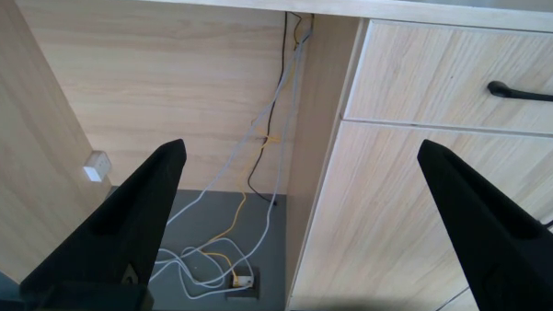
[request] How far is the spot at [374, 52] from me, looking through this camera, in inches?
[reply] 11.8 in from the camera.
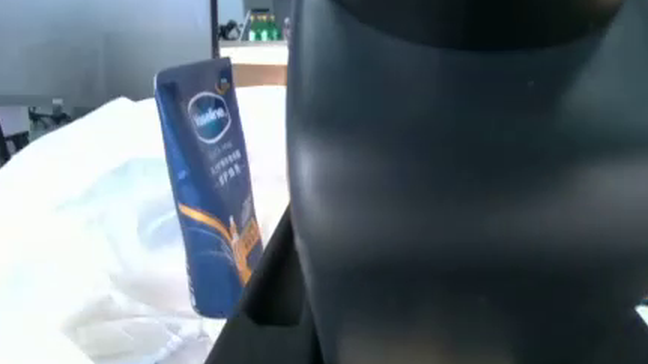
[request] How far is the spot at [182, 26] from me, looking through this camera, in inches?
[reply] 27.0 in from the camera.
